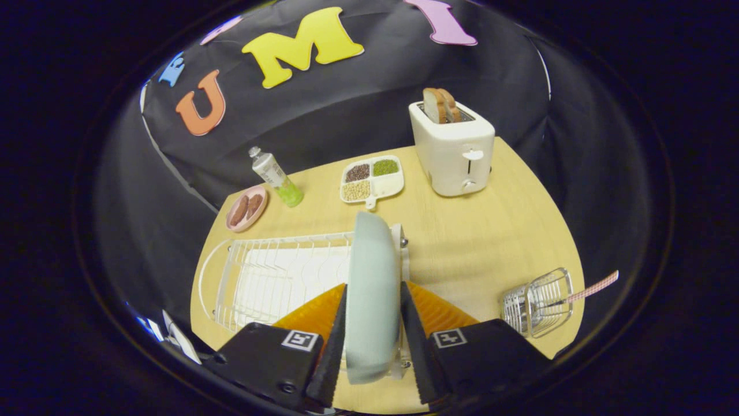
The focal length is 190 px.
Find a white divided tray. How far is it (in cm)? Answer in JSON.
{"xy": [372, 179], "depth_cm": 49.5}
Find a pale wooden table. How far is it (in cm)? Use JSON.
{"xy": [479, 242], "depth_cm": 31.2}
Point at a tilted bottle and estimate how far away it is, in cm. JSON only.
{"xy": [276, 176], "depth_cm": 41.7}
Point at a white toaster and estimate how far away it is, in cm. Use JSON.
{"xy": [453, 150], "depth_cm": 28.8}
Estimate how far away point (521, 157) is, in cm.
66.0
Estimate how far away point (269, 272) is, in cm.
36.2
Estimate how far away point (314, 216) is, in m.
0.47
